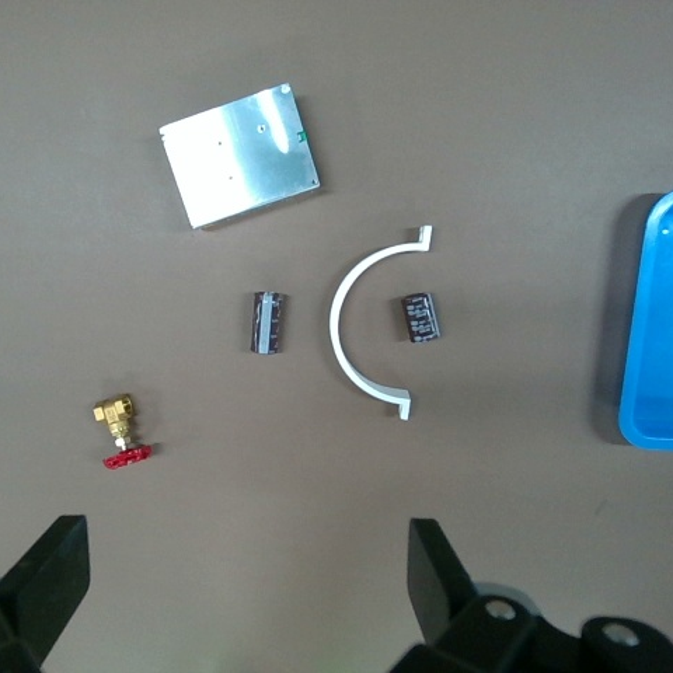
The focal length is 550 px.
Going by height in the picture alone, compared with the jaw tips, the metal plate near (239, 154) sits higher.
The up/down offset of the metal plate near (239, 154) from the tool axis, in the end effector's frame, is 20.9 cm up.
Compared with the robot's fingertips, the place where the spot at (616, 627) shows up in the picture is lower.
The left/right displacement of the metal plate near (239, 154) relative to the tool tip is 3.1 cm left.
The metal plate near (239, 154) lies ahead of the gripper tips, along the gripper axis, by 37.1 cm.
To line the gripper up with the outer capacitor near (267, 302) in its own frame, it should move 0.5 cm left and 6.9 cm up.
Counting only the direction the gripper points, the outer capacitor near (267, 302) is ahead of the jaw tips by 39.1 cm.
